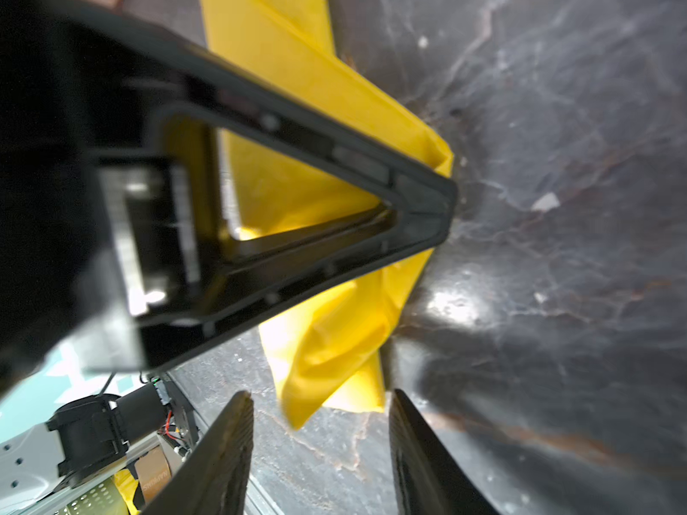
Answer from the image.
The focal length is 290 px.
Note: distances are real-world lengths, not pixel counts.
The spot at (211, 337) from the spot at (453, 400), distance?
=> 7.5cm
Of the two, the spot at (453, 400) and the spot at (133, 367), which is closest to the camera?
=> The spot at (133, 367)
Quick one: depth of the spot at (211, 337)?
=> 6.6cm
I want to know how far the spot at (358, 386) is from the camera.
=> 10.9cm
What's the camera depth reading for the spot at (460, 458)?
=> 9.9cm
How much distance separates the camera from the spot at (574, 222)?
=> 6.4cm
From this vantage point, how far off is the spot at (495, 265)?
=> 7.6cm
